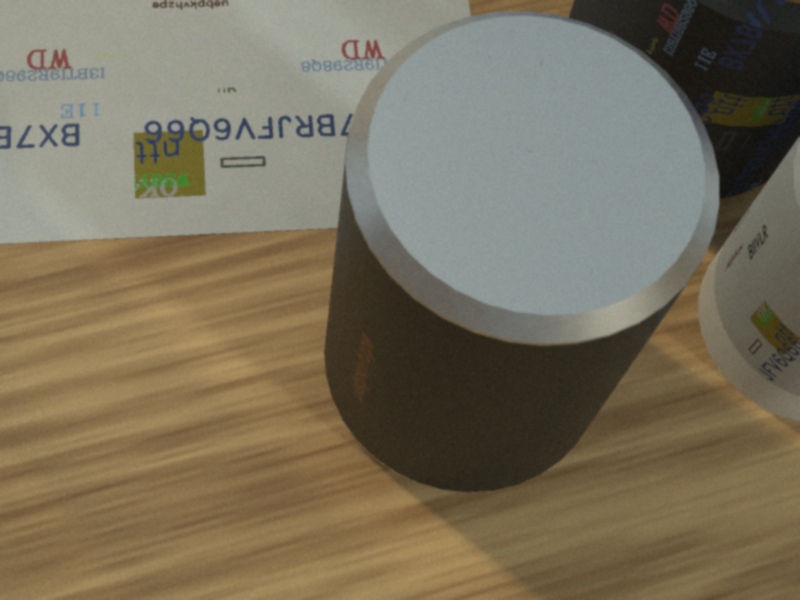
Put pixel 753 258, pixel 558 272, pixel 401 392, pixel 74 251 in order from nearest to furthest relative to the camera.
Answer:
1. pixel 558 272
2. pixel 401 392
3. pixel 753 258
4. pixel 74 251

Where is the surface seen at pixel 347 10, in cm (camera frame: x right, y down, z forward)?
(-1.6, -8.6, 40.4)

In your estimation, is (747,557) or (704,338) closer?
(747,557)

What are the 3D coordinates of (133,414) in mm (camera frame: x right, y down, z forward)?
(-68, 29, 348)

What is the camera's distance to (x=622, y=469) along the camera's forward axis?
1.161 ft

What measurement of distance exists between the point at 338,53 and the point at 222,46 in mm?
34

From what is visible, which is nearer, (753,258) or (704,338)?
(753,258)

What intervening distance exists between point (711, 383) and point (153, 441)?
149 millimetres

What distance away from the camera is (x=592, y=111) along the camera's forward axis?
26.7cm

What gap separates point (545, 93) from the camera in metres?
0.268

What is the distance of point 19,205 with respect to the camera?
368 mm

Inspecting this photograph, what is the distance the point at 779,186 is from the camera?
31.7cm

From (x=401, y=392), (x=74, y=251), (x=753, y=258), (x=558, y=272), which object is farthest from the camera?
(x=74, y=251)

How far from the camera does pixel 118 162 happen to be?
1.234ft

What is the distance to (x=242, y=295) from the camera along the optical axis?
0.364m

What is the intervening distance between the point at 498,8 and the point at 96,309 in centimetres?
15.1

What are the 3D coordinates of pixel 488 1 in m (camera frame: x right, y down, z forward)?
(0.027, -0.090, 0.410)

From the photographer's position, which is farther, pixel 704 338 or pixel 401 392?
pixel 704 338

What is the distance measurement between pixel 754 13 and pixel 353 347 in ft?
0.386

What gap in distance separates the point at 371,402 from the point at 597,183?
0.084 m

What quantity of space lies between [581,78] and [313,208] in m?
0.123

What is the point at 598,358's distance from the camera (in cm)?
26.4

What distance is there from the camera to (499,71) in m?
0.269
